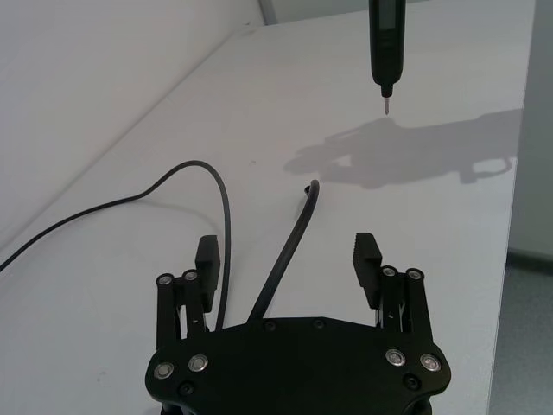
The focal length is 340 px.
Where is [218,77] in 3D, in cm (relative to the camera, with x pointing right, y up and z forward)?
(-10.3, 23.4, 60.5)

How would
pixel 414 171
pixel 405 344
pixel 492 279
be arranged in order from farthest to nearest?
pixel 414 171 → pixel 492 279 → pixel 405 344

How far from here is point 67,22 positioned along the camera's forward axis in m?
0.423

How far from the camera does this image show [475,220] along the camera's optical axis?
0.255m

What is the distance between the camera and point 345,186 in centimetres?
31.7

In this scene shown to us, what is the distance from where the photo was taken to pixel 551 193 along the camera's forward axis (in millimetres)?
791

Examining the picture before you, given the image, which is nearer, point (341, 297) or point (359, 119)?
point (341, 297)

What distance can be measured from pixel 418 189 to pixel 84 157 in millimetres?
426

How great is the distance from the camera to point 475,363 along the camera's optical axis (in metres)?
0.188

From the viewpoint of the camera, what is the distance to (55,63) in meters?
0.414

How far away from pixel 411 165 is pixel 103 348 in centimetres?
29.9

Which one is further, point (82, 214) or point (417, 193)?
point (82, 214)

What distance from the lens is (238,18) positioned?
0.782 metres

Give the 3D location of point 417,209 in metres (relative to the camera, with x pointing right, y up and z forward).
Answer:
(0.116, -0.001, 0.276)

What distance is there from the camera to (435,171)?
0.301 m

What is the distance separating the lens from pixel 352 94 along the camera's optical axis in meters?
0.438

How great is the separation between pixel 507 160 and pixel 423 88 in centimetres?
15.5

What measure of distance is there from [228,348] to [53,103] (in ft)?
1.442

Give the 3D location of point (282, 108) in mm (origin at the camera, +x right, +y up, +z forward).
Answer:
(9, 135, 460)

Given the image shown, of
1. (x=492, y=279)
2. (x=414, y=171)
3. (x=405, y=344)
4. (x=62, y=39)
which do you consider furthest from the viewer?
(x=62, y=39)

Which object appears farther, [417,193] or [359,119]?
[359,119]

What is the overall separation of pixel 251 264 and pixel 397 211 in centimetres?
12.8

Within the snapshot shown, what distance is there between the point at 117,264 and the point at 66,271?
0.052 metres
